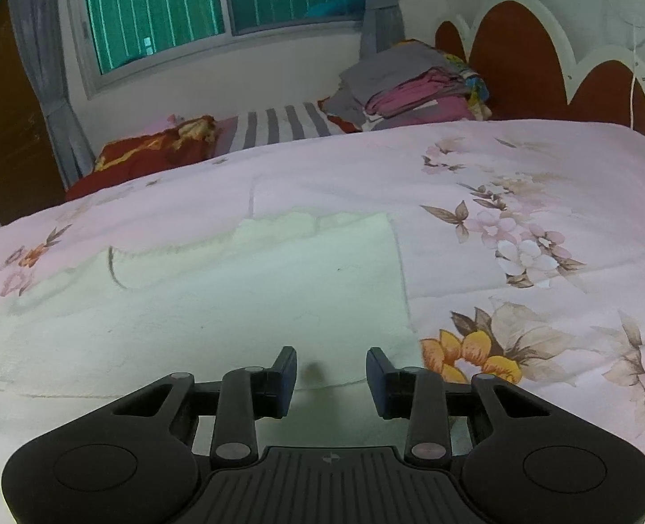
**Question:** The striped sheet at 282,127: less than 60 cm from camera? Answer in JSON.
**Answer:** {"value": false}

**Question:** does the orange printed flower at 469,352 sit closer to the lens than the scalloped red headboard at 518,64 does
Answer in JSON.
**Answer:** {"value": true}

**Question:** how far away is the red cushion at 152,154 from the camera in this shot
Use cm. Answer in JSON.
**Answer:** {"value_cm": 112}

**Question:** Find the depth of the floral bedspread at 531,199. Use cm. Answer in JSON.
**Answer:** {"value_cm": 32}

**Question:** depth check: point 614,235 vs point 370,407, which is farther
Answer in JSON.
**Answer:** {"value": "point 614,235"}

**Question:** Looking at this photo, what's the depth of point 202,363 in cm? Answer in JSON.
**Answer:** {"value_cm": 21}

